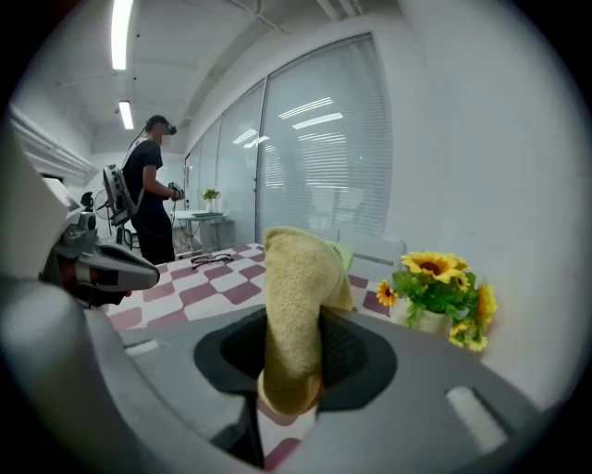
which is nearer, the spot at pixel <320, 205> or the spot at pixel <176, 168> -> the spot at pixel <320, 205>
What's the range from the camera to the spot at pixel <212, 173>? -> 1.907 m
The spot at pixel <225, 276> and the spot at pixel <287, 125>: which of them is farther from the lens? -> the spot at pixel <287, 125>
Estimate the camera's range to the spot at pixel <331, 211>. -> 0.825 m
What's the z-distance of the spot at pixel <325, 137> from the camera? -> 0.775 m
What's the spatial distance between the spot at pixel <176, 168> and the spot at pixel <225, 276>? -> 4.779 m
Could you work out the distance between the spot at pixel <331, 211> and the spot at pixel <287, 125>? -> 0.795 m
